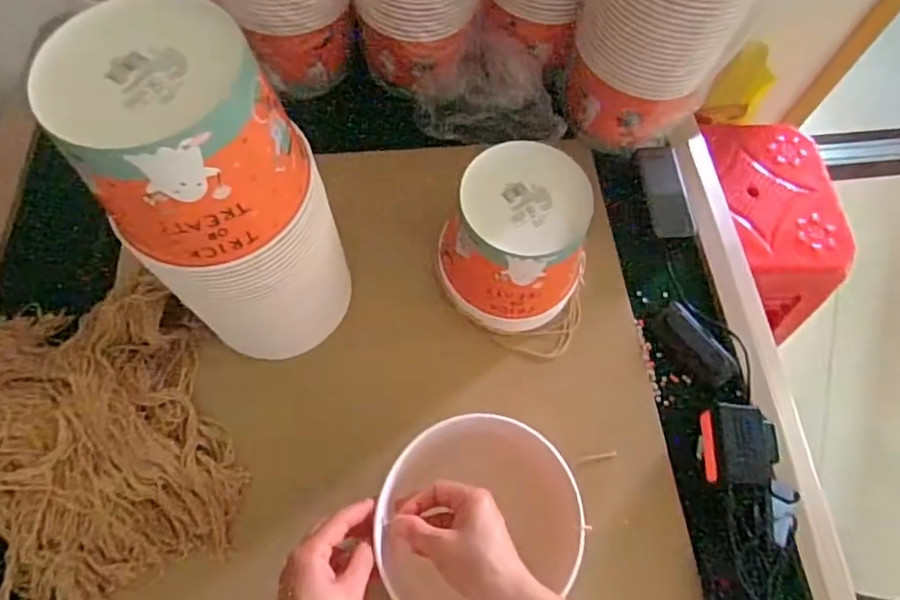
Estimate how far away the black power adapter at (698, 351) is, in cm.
68.5
